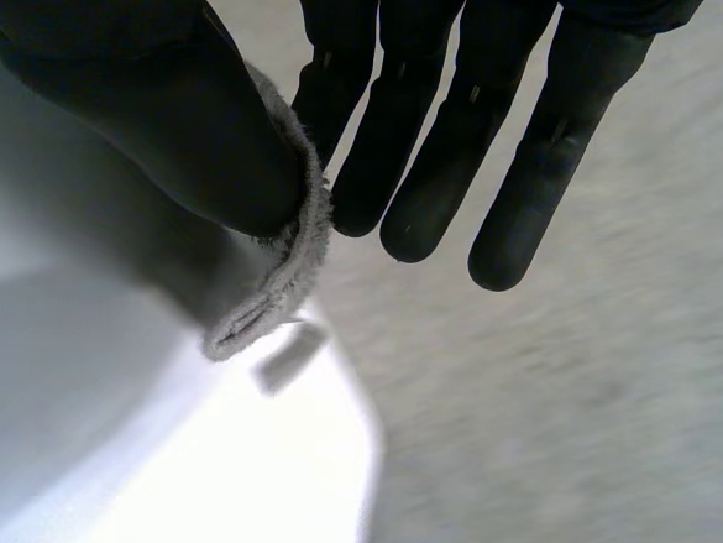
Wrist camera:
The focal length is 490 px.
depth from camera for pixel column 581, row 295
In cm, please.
54.5 cm
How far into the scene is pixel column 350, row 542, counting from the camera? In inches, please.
16.9 in
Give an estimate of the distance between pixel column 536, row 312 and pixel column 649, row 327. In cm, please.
12.0 cm
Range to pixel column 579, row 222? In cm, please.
52.9 cm
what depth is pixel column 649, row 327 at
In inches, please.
21.3 in
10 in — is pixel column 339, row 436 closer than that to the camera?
no
